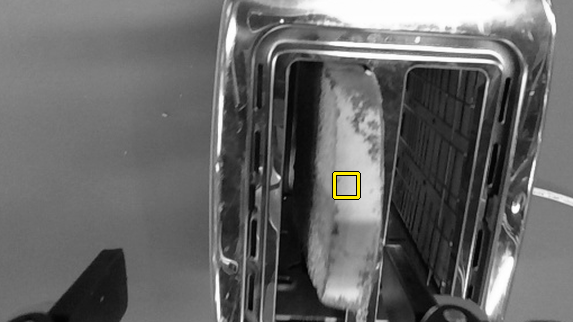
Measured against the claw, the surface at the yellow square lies right.
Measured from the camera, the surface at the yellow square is 0.160 m away.
